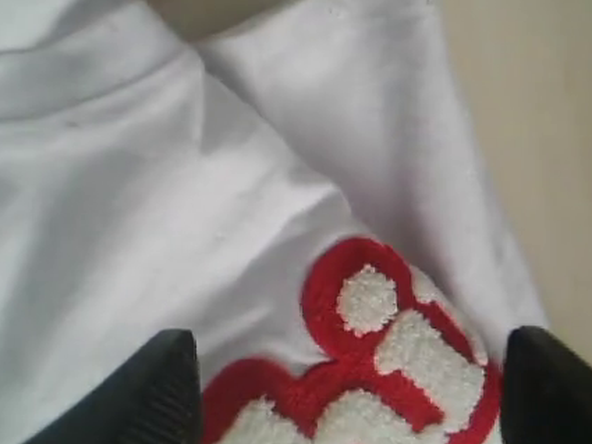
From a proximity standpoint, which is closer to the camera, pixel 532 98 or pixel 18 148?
pixel 18 148

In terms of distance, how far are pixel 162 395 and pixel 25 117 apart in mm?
104

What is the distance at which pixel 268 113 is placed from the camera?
0.22m

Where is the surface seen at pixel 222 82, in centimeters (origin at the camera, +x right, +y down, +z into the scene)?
(-2.3, -4.3, 21.1)

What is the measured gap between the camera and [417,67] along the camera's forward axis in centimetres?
24.1

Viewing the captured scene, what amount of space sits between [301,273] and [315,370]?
0.092 ft

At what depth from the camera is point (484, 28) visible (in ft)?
0.85

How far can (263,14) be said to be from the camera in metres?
0.22

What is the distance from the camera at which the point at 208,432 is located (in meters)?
0.19

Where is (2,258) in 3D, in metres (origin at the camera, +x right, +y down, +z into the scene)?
(-0.073, 0.009, 0.178)

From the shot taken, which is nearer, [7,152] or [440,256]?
[7,152]

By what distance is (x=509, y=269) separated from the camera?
0.27 meters

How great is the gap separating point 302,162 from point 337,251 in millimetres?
31

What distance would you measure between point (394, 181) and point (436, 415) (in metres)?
0.08

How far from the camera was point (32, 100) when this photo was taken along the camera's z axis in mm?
176

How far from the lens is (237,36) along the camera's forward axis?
212 millimetres

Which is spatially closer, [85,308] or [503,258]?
[85,308]

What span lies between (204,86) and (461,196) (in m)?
0.11

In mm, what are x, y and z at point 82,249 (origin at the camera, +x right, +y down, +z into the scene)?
(-54, 7, 182)

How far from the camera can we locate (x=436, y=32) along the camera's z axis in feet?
0.79

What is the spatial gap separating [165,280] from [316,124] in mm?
77
